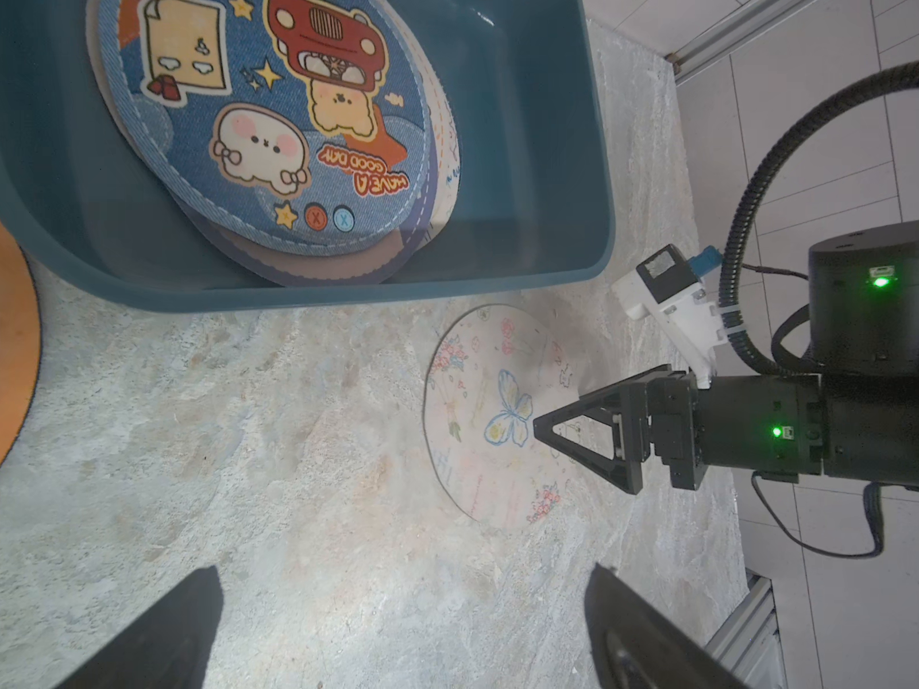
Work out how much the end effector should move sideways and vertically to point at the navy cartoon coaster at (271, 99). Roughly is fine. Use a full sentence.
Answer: The lateral and vertical move bringing the gripper in line with the navy cartoon coaster at (271, 99) is 75 mm to the left and 110 mm up.
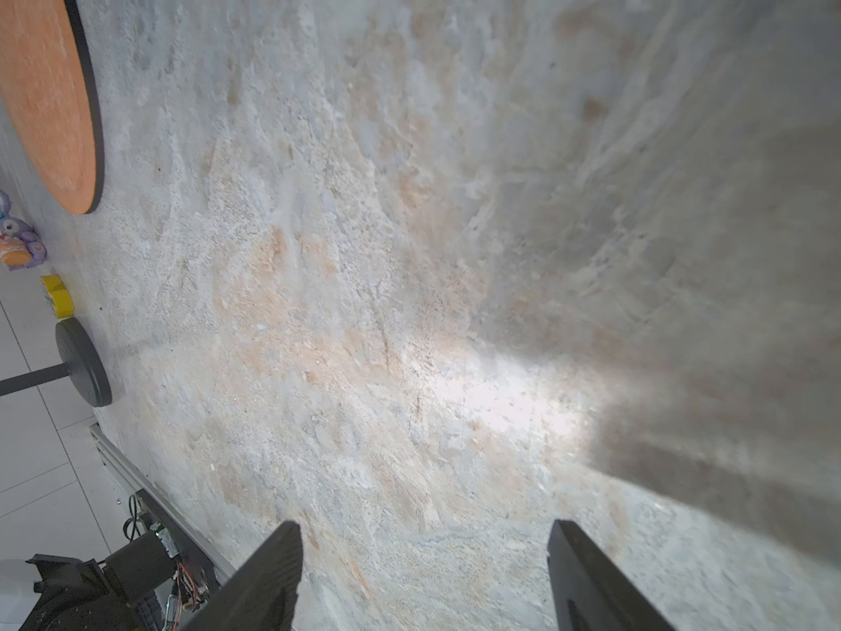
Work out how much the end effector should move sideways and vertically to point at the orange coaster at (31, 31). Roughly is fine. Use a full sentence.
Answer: The lateral and vertical move bringing the gripper in line with the orange coaster at (31, 31) is 280 mm to the left and 150 mm up.
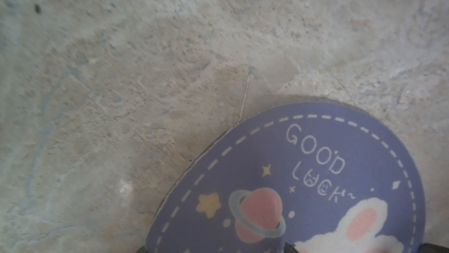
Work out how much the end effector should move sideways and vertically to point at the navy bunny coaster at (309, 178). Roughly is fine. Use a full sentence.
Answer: The lateral and vertical move bringing the gripper in line with the navy bunny coaster at (309, 178) is 44 mm to the right and 34 mm up.
